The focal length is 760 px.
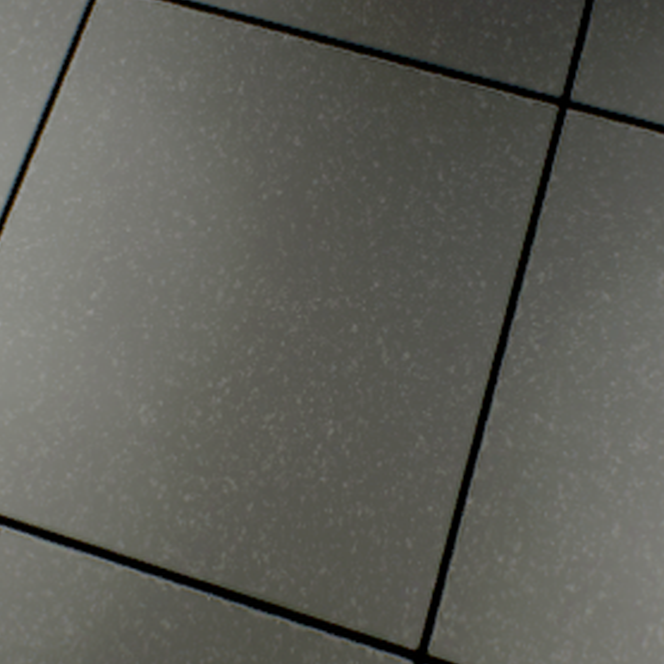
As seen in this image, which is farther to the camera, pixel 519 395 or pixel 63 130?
pixel 63 130

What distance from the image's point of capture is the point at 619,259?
1.36 meters

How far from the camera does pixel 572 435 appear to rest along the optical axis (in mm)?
1304

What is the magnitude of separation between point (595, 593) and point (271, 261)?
2.54 ft

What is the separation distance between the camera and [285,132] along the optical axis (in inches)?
55.3

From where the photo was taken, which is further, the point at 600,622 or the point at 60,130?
the point at 60,130

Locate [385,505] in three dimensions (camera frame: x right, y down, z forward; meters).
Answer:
(0.09, 0.29, 1.28)

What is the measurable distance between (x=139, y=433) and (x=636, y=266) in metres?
0.91

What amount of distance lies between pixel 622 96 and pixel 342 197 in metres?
0.55

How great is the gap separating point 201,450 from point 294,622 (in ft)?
1.04

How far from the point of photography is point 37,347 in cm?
133

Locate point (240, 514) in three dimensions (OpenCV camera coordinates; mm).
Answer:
(-154, 303, 1280)

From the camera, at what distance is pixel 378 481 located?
4.23 feet

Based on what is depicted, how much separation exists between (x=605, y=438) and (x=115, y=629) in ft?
2.85

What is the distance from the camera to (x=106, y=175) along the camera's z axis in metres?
1.39

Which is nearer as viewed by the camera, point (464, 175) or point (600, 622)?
point (600, 622)

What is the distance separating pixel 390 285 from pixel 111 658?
2.52 ft

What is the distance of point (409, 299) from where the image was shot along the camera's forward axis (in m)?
1.35

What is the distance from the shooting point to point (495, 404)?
1313mm

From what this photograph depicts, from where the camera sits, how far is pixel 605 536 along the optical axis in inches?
50.2

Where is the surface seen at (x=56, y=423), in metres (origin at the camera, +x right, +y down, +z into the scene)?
(-0.47, 0.16, 1.31)
